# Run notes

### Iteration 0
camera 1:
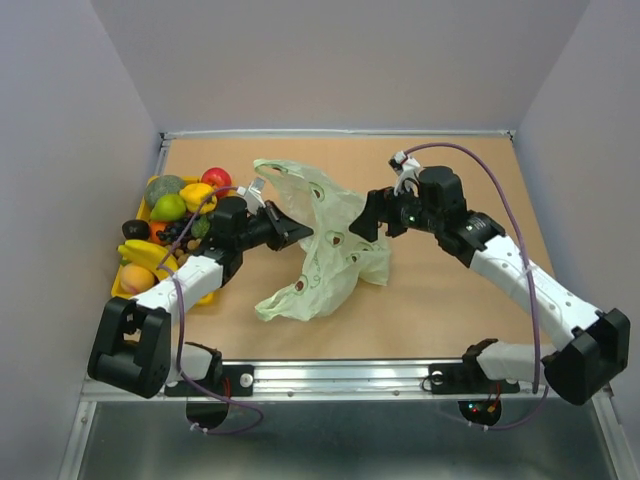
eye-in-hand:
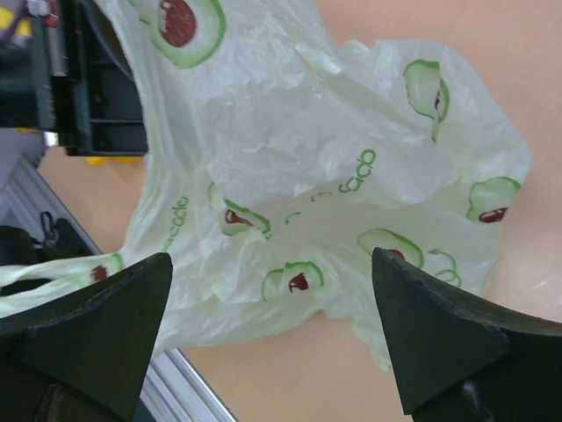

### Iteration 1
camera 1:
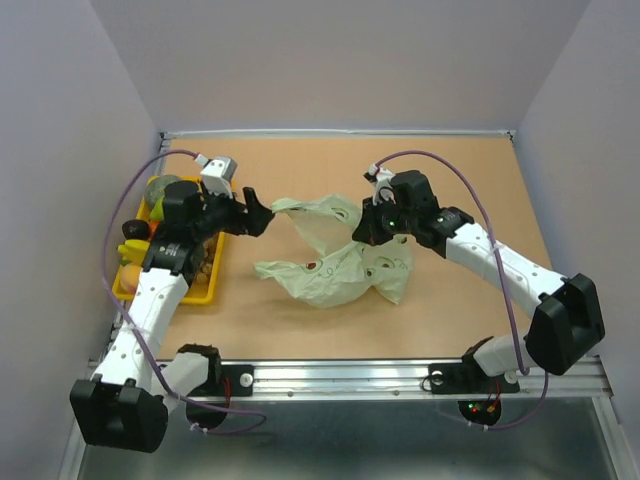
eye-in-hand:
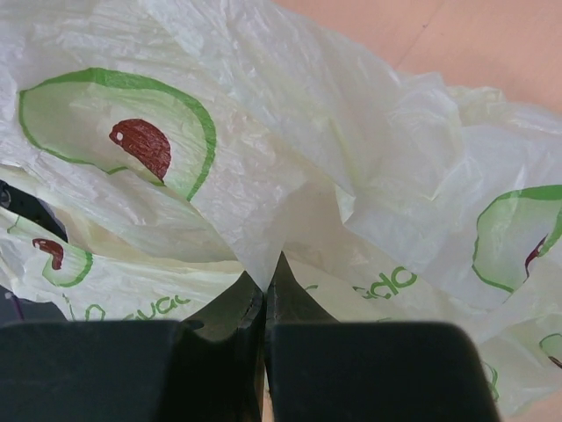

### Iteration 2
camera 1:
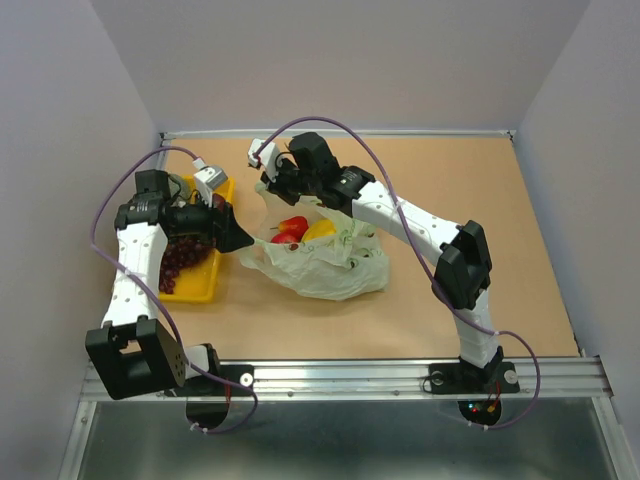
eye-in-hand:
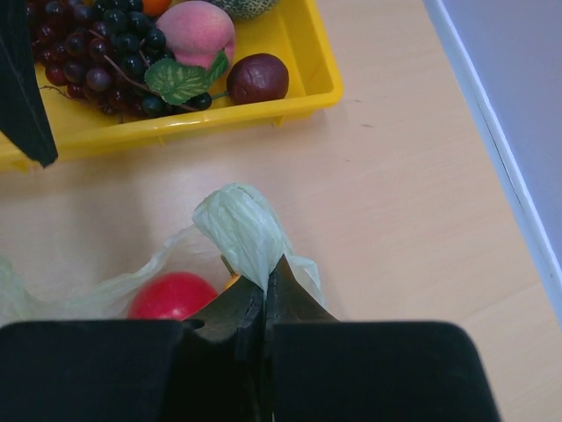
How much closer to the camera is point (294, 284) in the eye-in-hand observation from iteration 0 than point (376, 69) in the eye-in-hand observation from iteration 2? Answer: 18.9 centimeters
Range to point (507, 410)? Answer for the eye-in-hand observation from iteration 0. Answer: 6.4 centimeters
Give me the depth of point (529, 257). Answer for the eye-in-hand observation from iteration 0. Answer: 28.4 centimeters
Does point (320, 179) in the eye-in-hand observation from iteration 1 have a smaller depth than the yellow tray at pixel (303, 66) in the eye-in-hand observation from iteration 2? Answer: yes
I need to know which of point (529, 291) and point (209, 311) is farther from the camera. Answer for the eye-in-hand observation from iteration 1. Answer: point (529, 291)
